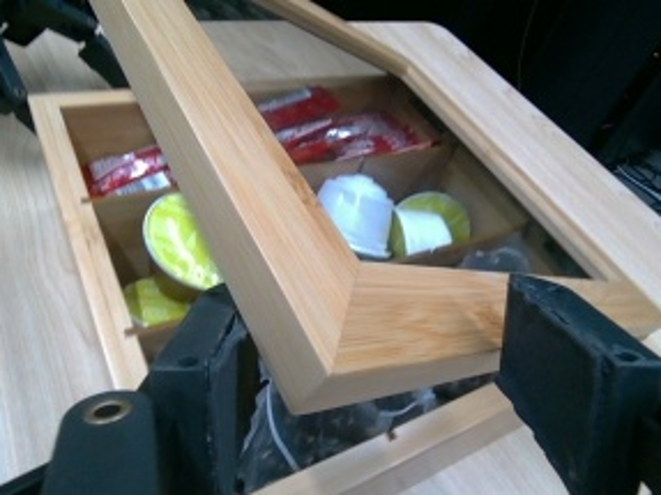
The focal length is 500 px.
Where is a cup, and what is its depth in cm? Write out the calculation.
Location: (353, 199)
Opposite edges: (339, 176), (388, 250)
Size in pixels = sqrt((388 - 339)^2 + (250 - 176)^2) = 89 px
True size: about 4.6 cm
Depth = focal length * true size / size in pixels = 500 * 4.6 / 89 = 25.8 cm
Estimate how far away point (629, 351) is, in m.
0.070
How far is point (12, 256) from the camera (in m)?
0.267
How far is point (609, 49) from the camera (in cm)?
138.5
